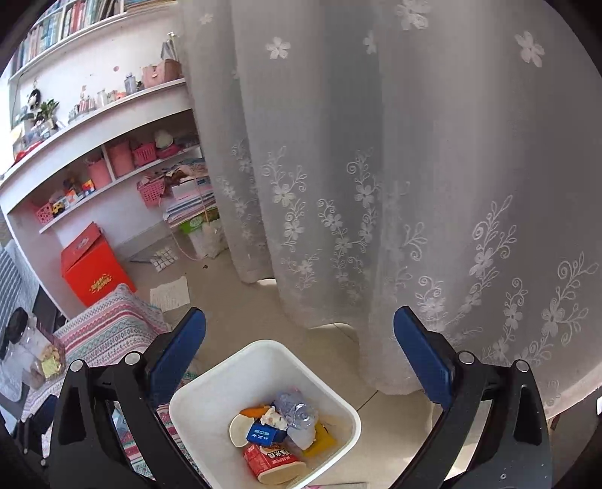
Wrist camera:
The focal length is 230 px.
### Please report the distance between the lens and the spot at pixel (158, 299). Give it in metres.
0.790 metres

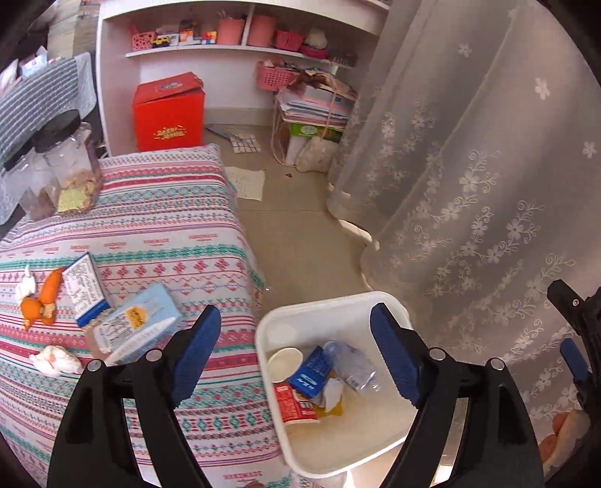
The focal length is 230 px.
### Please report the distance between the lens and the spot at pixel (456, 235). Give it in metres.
0.382 metres

